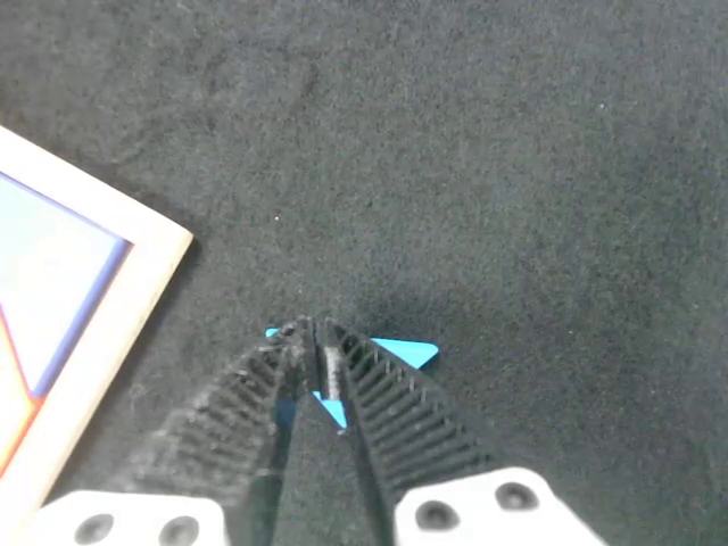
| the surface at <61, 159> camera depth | 0.144 m |
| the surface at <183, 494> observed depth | 0.078 m |
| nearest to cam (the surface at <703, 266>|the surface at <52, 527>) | the surface at <52, 527> |
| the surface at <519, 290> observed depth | 0.155 m |
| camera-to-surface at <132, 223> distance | 0.142 m |
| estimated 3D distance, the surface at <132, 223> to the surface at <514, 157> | 0.111 m |
